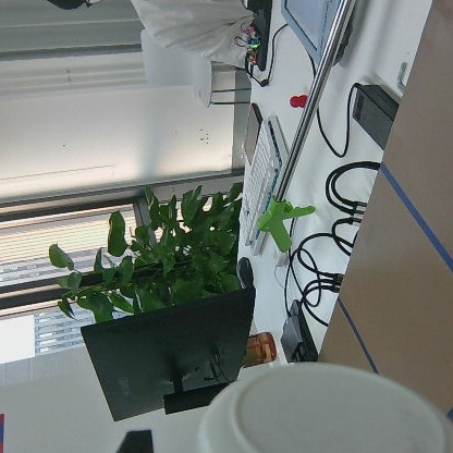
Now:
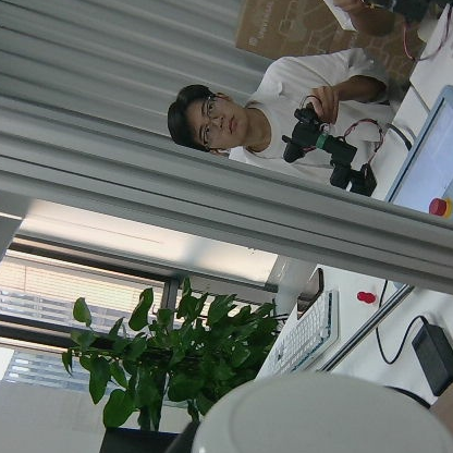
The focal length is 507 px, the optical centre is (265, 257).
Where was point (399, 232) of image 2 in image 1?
out of view
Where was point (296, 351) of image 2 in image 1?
[258, 196]
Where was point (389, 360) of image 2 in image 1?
[341, 154]
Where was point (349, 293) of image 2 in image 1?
[285, 109]
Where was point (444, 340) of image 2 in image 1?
[384, 95]
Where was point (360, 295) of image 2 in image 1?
[294, 101]
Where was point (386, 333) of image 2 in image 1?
[331, 127]
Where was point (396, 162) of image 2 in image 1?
out of view
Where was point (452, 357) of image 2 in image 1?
[395, 107]
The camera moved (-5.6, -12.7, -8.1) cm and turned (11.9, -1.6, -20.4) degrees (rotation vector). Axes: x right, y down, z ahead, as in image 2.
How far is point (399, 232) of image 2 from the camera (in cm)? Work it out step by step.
Match in image 1: out of view, so can't triangulate
Depth by eye ≈ 41.5 cm
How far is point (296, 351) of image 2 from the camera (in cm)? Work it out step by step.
Match in image 1: (258, 196)
Lens distortion: small
Corrected for the turn = (258, 196) rotated by (-11.9, 1.6, 20.4) degrees = (275, 303)
Parallax in y = 303 - 351 = -48 px
Pixels from centre = 303 - 257 = 46 px
Depth = (focal length × move down - pixels from centre × move ahead) / parallax = (507 × (-12.7) - 46 × (-8.1)) / (-48) = (-6438.9 - (-372.6)) / (-48) = -6066.3 / (-48) = 126.4 cm
